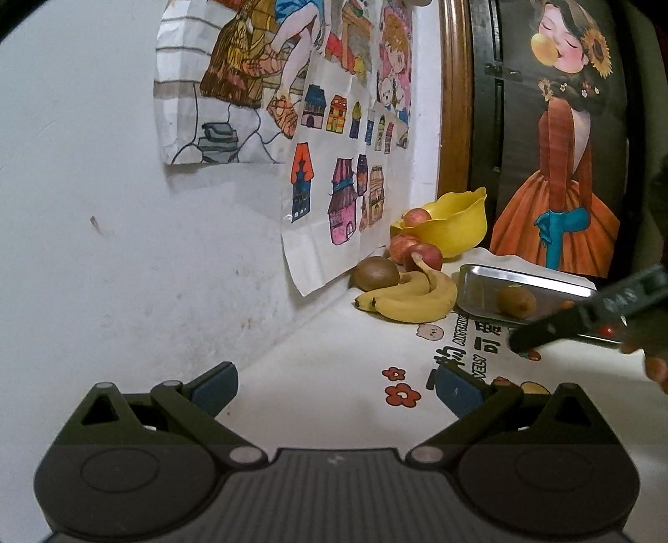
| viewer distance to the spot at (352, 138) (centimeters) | 37.0 |
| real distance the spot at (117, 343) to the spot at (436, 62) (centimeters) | 88.0 |
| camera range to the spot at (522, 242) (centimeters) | 93.6 |
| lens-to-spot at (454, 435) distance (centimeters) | 6.4 |
